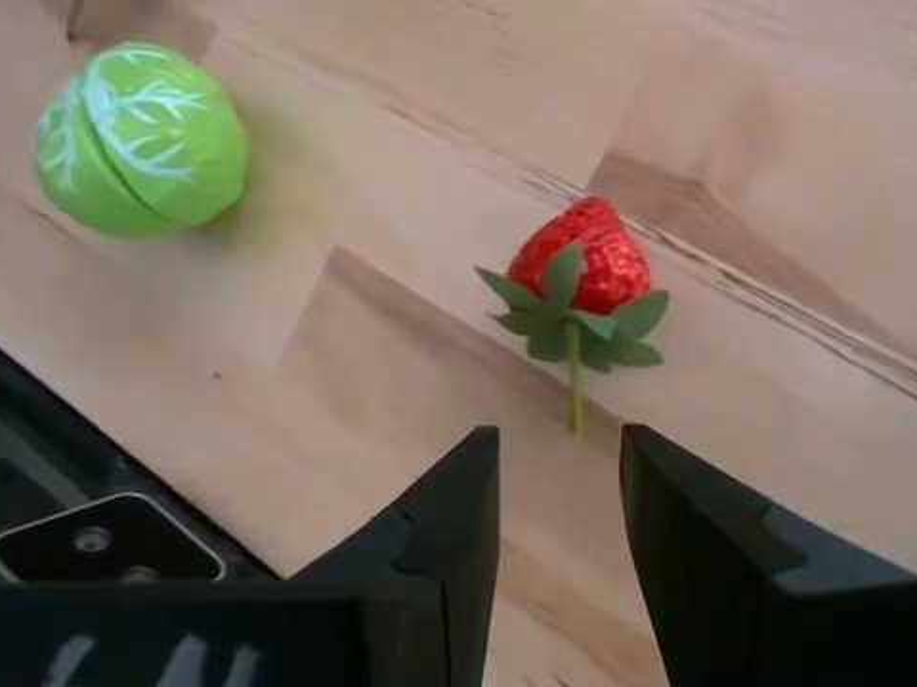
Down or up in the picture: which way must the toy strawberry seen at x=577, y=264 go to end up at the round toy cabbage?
up
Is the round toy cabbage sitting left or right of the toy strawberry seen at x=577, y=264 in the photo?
left
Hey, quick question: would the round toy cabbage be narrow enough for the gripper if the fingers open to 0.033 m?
no
